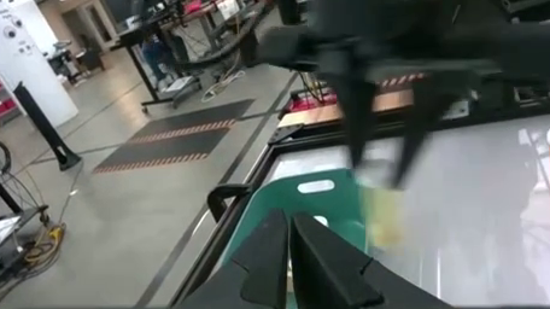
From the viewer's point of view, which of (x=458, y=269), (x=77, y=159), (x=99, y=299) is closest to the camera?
(x=458, y=269)

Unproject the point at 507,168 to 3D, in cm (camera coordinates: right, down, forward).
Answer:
(28.4, 1.7, 49.2)

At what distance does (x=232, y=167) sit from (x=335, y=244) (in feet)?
8.572

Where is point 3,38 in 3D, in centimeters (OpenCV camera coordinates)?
(-307.2, -131.6, 421.8)

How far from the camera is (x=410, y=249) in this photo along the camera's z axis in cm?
43.9

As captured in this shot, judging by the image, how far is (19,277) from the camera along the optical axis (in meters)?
2.449

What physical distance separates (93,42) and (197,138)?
2.973m

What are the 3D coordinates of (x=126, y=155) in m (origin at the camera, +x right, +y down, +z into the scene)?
(-1.427, 0.006, 3.661)

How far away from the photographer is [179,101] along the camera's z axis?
14.786 ft

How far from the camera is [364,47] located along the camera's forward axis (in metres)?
0.199

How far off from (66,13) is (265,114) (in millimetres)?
3613

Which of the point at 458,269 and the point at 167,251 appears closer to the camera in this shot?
the point at 458,269

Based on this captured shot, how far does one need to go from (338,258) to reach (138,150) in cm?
379.2

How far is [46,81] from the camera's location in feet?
15.278

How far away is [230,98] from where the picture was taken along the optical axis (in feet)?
12.893

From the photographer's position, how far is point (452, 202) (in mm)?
477

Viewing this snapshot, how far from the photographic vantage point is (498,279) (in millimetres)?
373

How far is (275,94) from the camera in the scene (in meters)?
3.600

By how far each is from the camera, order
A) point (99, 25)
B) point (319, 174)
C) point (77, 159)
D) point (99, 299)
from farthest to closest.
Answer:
1. point (99, 25)
2. point (77, 159)
3. point (99, 299)
4. point (319, 174)

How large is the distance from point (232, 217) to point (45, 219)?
293.6 centimetres

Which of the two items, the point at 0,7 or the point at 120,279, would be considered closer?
the point at 120,279

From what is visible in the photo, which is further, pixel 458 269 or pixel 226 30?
pixel 226 30

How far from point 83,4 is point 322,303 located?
5.924 metres
